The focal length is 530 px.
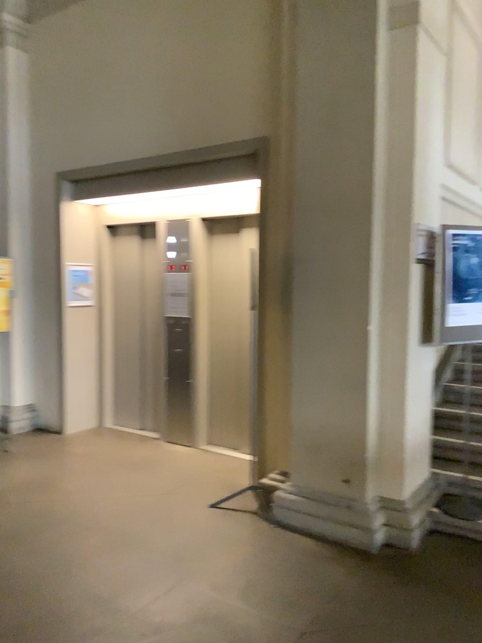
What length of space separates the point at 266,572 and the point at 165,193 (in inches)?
132

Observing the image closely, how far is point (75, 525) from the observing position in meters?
3.42

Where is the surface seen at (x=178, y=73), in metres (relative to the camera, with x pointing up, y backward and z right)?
(2.04, -4.50, -0.52)

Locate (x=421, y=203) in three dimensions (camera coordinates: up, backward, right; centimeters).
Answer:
(70, -334, 114)

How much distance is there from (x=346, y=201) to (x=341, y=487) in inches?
69.8

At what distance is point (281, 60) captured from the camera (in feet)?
11.9

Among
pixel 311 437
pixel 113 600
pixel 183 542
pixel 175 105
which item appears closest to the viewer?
pixel 113 600

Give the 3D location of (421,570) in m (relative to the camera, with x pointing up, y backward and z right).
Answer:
(-1.41, -2.93, 1.00)

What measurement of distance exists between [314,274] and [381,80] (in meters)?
1.21

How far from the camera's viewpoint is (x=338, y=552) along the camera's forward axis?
310 centimetres

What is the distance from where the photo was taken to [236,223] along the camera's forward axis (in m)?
4.94

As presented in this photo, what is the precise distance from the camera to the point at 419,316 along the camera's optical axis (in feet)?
10.9

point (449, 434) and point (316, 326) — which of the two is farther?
point (449, 434)

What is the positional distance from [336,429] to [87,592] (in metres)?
1.67

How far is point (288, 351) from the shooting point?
356 cm

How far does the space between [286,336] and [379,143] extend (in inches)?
53.4

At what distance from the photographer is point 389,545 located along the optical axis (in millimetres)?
3127

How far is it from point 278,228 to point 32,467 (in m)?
2.82

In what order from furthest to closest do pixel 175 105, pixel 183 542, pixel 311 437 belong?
1. pixel 175 105
2. pixel 311 437
3. pixel 183 542

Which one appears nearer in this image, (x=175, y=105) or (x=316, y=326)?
(x=316, y=326)

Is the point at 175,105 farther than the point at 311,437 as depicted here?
Yes

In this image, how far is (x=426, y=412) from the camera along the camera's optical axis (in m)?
3.60

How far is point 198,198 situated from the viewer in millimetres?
4836
